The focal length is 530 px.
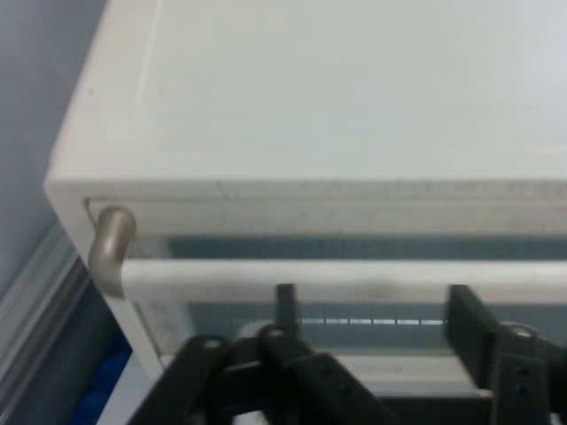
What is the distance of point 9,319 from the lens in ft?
2.19

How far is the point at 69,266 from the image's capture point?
732 millimetres

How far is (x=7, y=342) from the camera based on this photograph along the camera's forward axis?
649mm

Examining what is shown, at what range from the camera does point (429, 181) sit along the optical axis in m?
0.28

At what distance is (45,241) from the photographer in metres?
0.74

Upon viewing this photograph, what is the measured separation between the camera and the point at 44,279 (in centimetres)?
71.4

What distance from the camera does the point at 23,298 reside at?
2.268ft

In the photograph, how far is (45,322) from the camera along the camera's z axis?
0.70 m
